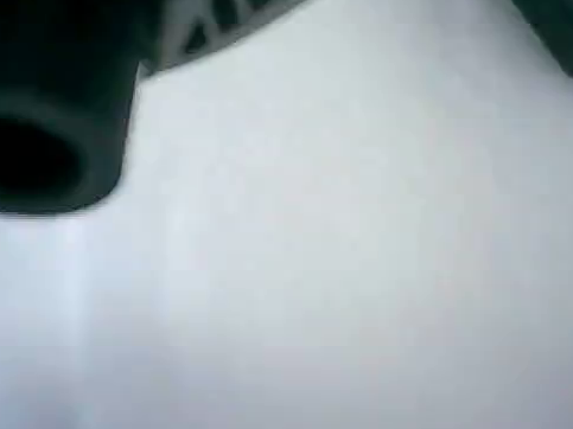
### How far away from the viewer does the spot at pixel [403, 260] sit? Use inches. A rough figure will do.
Its depth is about 3in.

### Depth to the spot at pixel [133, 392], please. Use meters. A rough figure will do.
Roughly 0.06m.

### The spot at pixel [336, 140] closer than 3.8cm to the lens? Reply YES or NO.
NO.

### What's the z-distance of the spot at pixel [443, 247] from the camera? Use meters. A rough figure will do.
Approximately 0.08m.

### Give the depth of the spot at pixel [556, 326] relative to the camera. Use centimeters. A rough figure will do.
Maybe 8cm.

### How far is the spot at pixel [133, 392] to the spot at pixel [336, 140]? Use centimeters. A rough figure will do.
Straight line: 4cm.

